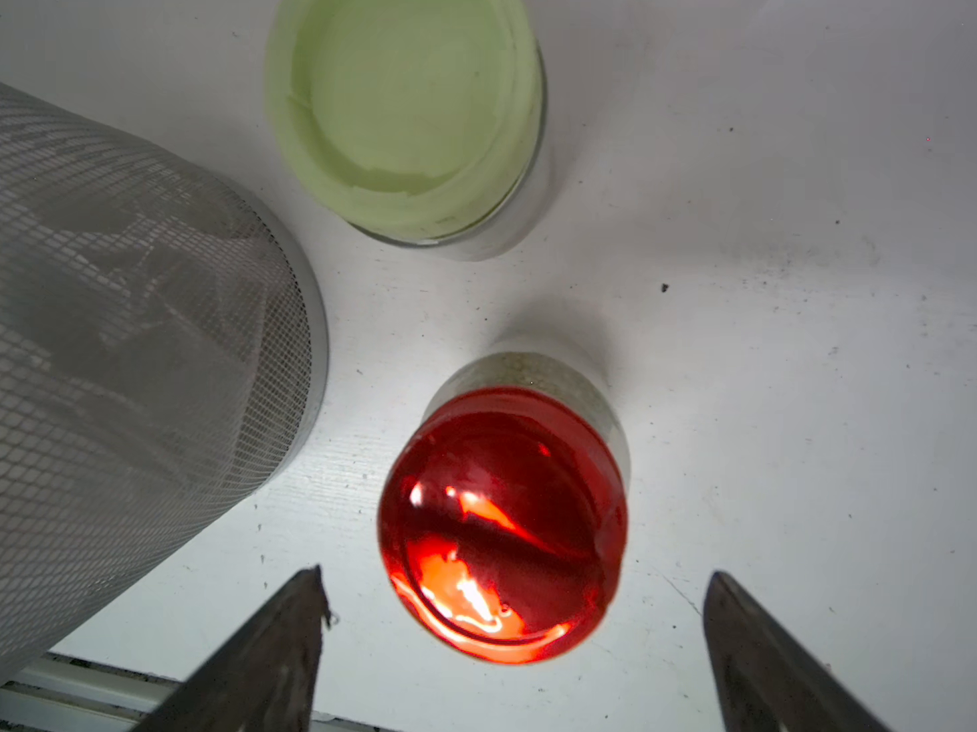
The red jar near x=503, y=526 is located 14 mm from the end effector's fingertips.
